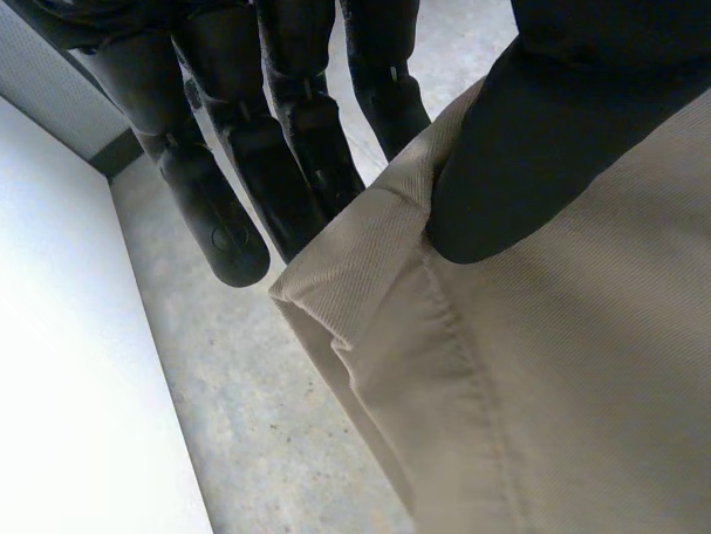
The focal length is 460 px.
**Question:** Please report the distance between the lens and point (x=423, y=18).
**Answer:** 107.9 cm

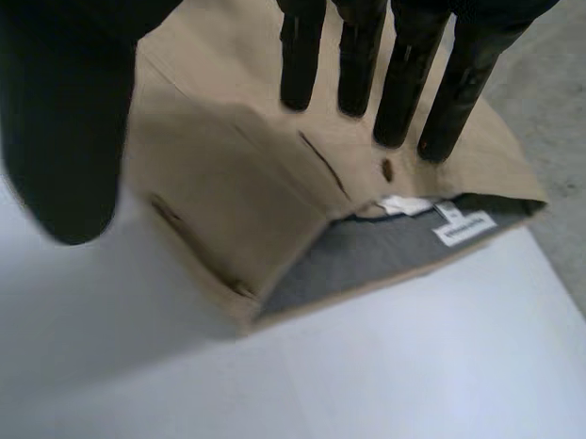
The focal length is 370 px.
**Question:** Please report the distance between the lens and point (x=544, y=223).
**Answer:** 53.9 cm

